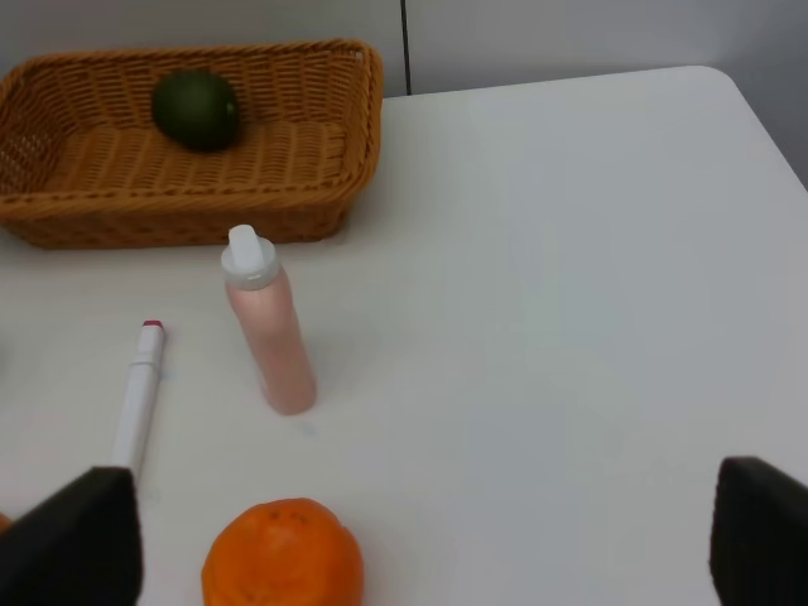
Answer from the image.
the tangerine sideways distance from gripper (m; positive means right) = -0.057
the tangerine forward distance from tips along the tool axis (m) = 0.173
EE vertical move in image to aim at the tangerine = down
